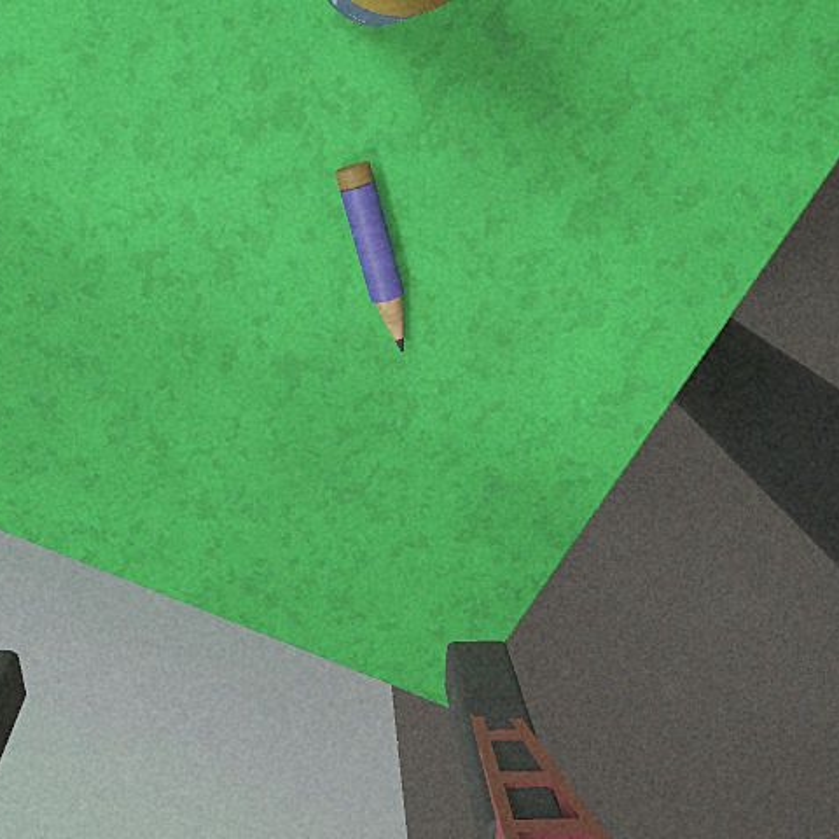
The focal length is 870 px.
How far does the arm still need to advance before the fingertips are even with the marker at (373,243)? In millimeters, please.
270 mm or so.
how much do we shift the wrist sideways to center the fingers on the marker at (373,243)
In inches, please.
I'd say 1.7 in to the right.
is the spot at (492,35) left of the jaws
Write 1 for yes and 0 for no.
0
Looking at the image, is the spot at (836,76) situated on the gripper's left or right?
Going by the photo, right.
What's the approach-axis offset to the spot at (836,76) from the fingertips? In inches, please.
That'd be 11.2 in.
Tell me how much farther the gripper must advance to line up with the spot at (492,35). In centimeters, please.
The spot at (492,35): 28.8 cm.
